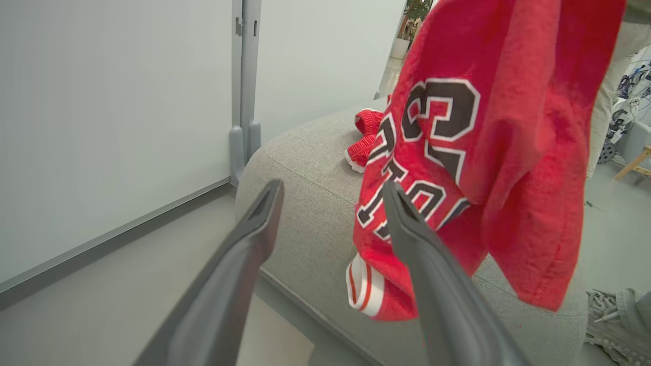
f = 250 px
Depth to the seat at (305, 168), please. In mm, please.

390

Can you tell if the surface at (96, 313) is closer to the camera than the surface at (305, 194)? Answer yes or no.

no

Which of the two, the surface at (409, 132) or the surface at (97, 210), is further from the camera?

surface at (97, 210)

